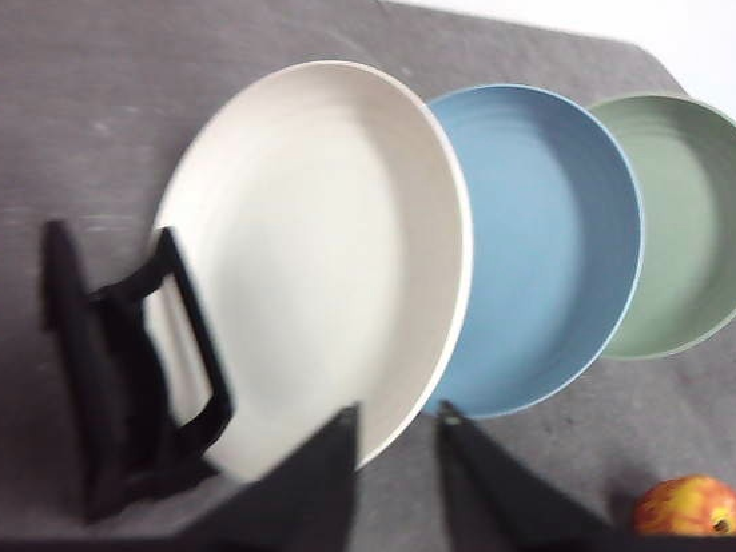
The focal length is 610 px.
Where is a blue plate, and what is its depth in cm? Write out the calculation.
Position in the image: (553, 190)
Opposite edges: (534, 402), (537, 90)
Apparent size = √((537 - 534)² + (402 - 90)²) = 312 px
True size ≈ 18.2 cm
Depth = focal length · true size / apparent size = 610 · 18.2 / 312 = 35.6 cm
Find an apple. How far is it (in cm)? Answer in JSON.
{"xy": [692, 505], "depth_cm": 38.3}
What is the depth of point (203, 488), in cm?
32.3
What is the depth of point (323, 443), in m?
0.11
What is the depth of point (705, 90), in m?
1.20
